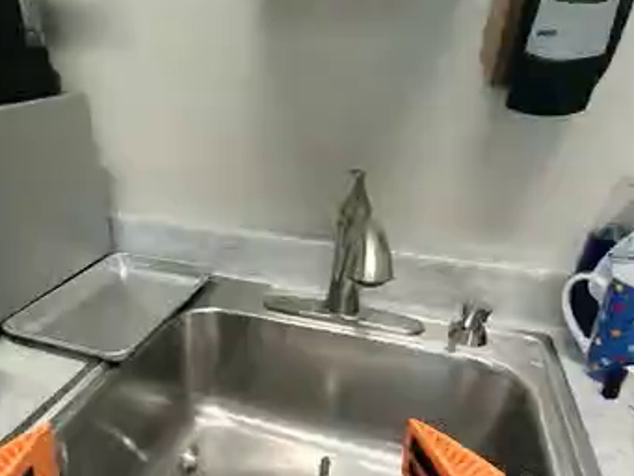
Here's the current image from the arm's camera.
Estimate how far from the lens the steel sink located at 311,389 is. Measure in inches.
I'd estimate 29.0 inches.
I'd like the distance from the camera to the shallow metal tray located at 105,304. Measure in inches.
Its depth is about 28.5 inches.
Please compare the spot at pixel 123,175 and the spot at pixel 484,149 and say which is nearer to the camera.
the spot at pixel 484,149
What's the z-distance of the spot at pixel 450,92 from the camera (inches)?
The depth is 29.0 inches.
the spot at pixel 134,149 vs the spot at pixel 527,339, which is further away
It's the spot at pixel 134,149.
What's the depth to the spot at pixel 352,458 (inches)?
Its depth is about 27.8 inches.
How far is the spot at pixel 132,114 from me, looking through this camera (inches)?
Depth: 32.9 inches.
Please determine how far apart the shallow metal tray located at 105,304 and the steel sink located at 311,389 are. Measure in inches.
I'd say 15.5 inches.
